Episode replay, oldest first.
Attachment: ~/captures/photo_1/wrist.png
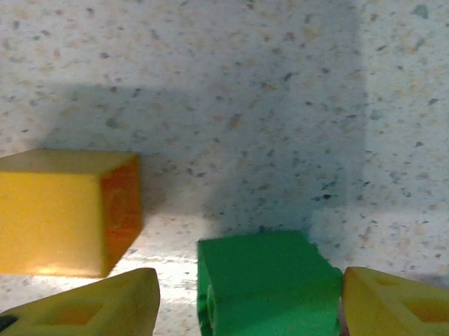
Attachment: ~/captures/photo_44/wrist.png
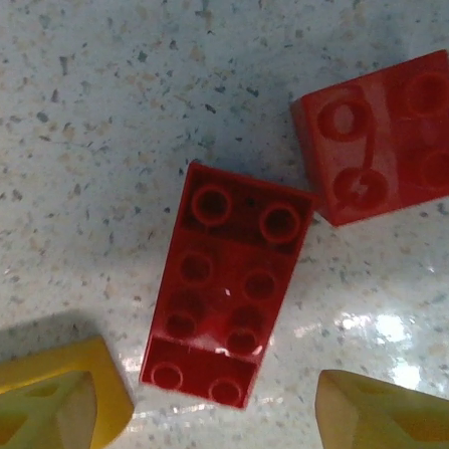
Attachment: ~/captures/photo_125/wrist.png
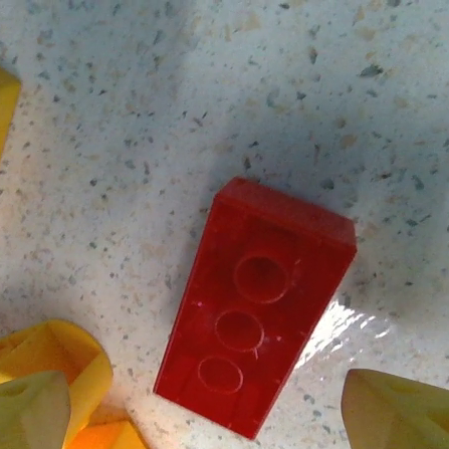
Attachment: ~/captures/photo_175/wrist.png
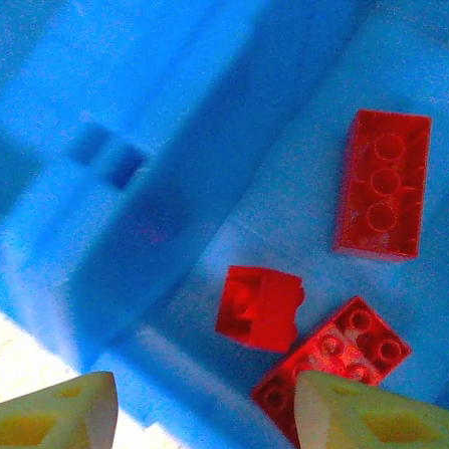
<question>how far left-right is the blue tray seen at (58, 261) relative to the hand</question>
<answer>left: 34 millimeters</answer>
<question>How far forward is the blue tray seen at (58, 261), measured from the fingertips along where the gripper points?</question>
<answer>11 millimeters</answer>
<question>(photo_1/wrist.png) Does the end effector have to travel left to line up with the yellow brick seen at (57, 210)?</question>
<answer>yes</answer>
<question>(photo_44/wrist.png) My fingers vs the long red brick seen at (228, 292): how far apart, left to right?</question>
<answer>right: 6 millimeters</answer>
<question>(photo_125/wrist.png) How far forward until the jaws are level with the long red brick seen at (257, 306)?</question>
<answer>10 millimeters</answer>
